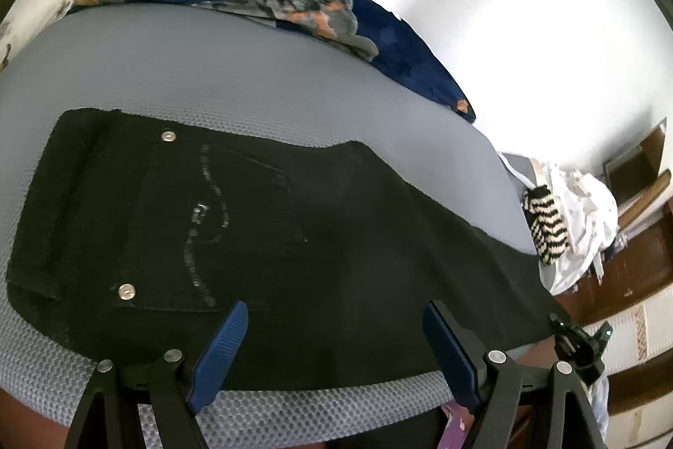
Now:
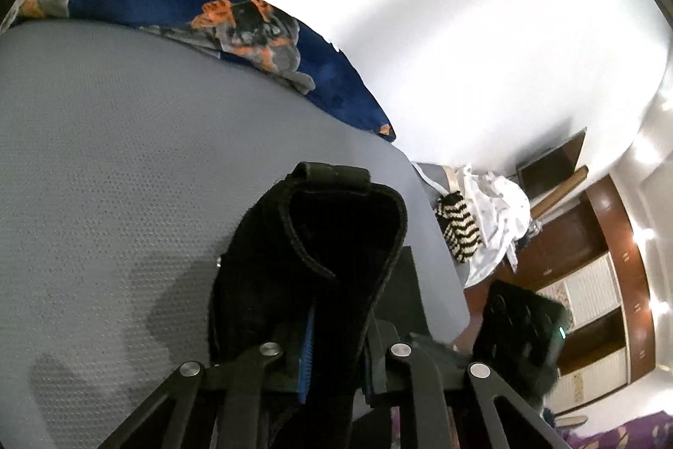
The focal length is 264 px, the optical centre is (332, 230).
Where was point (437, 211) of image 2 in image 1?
[524, 205]
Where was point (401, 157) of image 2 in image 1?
[483, 139]
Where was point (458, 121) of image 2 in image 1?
[540, 104]
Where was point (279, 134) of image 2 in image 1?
[335, 88]
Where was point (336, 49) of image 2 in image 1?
[397, 18]
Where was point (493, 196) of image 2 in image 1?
[581, 195]
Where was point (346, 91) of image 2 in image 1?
[412, 58]
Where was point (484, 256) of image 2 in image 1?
[570, 263]
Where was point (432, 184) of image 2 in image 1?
[519, 176]
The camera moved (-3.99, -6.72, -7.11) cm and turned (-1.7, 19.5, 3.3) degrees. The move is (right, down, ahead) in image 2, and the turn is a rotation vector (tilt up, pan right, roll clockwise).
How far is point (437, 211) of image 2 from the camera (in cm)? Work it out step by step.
Same point in image 1: (524, 205)
Lens distortion: too large to triangulate
Depth by eye ≈ 99.7 cm
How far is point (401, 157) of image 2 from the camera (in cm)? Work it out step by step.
Same point in image 1: (483, 139)
Lens distortion: too large to triangulate
Depth by eye ≈ 82.5 cm
